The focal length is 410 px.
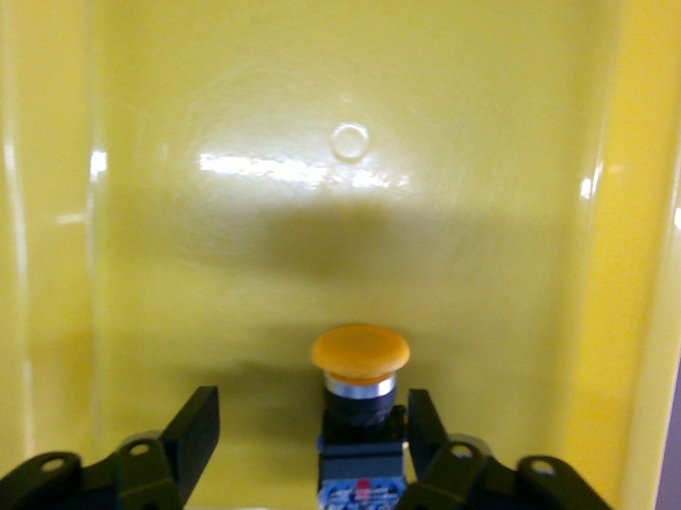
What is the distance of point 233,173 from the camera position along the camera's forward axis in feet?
0.56

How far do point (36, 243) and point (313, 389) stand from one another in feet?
0.41

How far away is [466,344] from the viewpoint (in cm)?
18.4

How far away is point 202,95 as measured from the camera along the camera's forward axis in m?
0.17

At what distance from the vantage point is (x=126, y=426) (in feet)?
0.60

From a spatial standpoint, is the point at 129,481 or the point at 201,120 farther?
the point at 201,120

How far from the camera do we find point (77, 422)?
17.6 centimetres

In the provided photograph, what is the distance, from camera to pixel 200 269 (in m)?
0.18

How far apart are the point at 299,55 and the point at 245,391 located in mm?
145

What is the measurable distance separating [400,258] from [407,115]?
0.06 m

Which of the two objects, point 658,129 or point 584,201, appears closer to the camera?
point 658,129

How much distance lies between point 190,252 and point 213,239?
11 mm

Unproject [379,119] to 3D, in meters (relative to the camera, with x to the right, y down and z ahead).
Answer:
(0.015, -0.057, 0.170)

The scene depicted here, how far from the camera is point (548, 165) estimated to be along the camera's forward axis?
17.4 cm

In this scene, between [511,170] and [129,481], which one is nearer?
[129,481]

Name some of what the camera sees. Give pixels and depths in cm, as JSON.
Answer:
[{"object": "orange button", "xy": [361, 355], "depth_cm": 15.8}]

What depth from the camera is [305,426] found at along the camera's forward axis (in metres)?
0.19

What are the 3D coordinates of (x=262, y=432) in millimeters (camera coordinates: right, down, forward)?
(-37, 80, 186)
